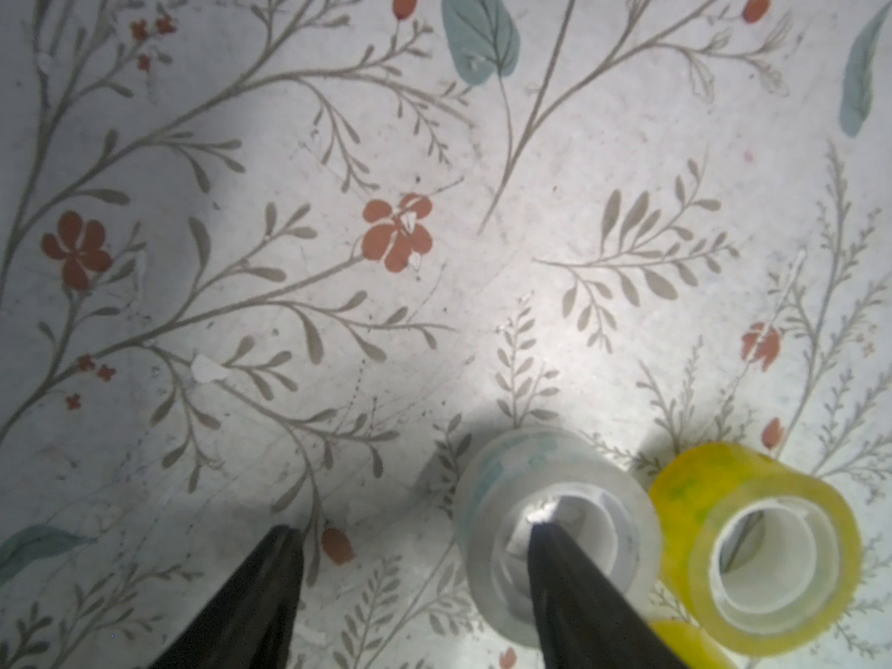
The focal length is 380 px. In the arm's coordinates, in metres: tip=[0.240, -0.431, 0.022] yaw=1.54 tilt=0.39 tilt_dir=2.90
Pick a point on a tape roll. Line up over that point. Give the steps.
Tape roll: at (764, 606)
Spot straight below the gripper: (407, 523)
Error right in the image ~ 0.096 m
Error up in the image ~ -0.021 m
Image right, in the arm's axes = (cos(yaw), sin(yaw)) = (cos(1.54), sin(1.54)) = (0.031, 1.000)
Image up, in the arm's axes = (-sin(yaw), cos(yaw)) = (-1.000, 0.031)
Move = error right * image right + error up * image up = 0.096 * (0.031, 1.000) + (-0.021) * (-1.000, 0.031) = (0.024, 0.095) m
New position = tip + move = (0.240, -0.431) + (0.024, 0.095) = (0.264, -0.336) m
Distance to move = sqrt(0.024**2 + 0.095**2) = 0.098 m
Lined up before the move (within 0.02 m)? 0.098 >= 0.02, so no
